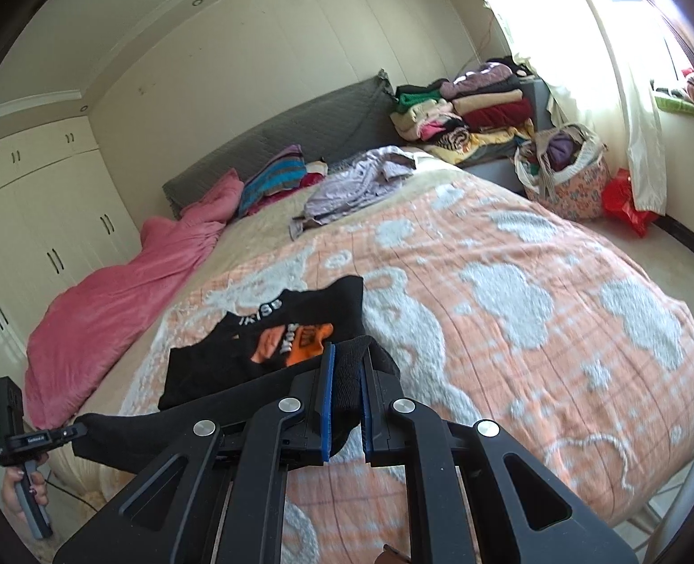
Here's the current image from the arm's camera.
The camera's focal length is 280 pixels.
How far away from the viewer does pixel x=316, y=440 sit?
6.4 cm.
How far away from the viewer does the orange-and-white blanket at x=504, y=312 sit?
28.2 cm.
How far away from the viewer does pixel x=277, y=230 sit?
107.8 cm.
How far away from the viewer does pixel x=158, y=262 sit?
100.0 cm.
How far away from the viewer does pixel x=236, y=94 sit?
188.2 cm.
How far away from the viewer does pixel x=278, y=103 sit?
195.6 cm.
